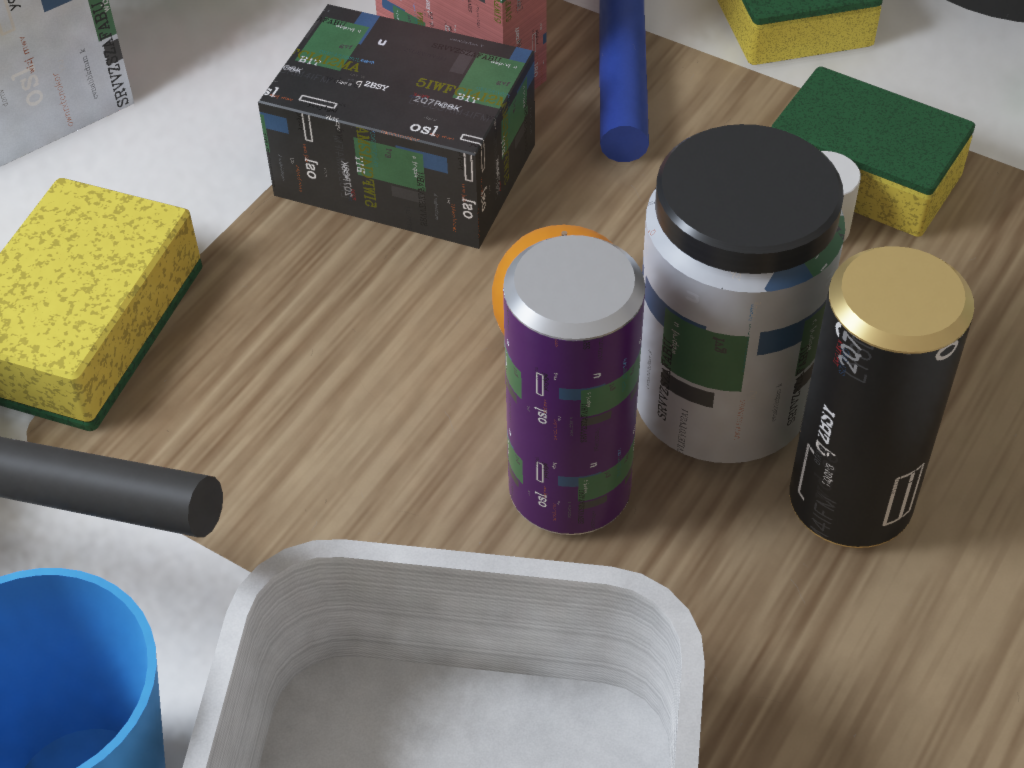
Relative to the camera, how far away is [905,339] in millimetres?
585

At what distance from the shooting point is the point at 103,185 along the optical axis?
2.744 ft

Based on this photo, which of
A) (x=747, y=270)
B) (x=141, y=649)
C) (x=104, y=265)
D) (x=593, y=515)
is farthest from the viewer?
(x=104, y=265)

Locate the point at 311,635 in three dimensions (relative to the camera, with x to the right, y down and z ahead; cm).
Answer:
(-7.8, 9.8, 63.6)

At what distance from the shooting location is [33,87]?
0.83 m

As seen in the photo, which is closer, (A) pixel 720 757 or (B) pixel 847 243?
(A) pixel 720 757

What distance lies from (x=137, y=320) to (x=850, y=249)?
0.34m

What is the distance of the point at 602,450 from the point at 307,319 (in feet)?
0.63

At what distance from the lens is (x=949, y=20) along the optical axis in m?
0.91

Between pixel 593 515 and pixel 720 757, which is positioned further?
pixel 593 515

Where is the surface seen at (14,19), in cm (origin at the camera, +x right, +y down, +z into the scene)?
(-24.3, -17.8, 79.5)

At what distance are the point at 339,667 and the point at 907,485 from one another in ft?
0.79

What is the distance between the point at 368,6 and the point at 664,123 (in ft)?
0.63

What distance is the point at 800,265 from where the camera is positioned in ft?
2.06

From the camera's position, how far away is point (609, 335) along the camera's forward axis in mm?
594

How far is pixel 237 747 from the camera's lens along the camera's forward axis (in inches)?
23.08

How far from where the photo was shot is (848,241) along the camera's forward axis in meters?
0.80
